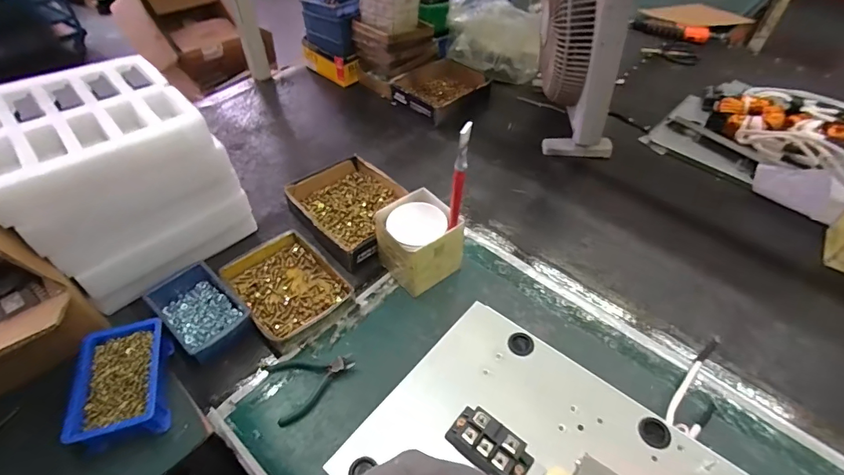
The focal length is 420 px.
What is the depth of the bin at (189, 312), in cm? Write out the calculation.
Edges: (171, 276), (226, 345)
Real span parallel to the image plane ≈ 13.1 cm
Span in the image = √((226 − 171)² + (345 − 276)²) = 88 px
Distance from the camera = focal length × real span / span in the image = 420 × 13.1 / 88 = 62.5 cm
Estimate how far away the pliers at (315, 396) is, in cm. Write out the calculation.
Edges: (278, 425), (354, 361)
Real span parallel to the image plane ≈ 13.5 cm
Span in the image = √((354 − 278)² + (425 − 361)²) = 99 px
Distance from the camera = focal length × real span / span in the image = 420 × 13.5 / 99 = 57.3 cm
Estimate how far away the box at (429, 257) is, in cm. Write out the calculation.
Edges: (394, 200), (445, 278)
Real span parallel to the image plane ≈ 15.1 cm
Span in the image = √((445 − 394)² + (278 − 200)²) = 93 px
Distance from the camera = focal length × real span / span in the image = 420 × 15.1 / 93 = 68.2 cm
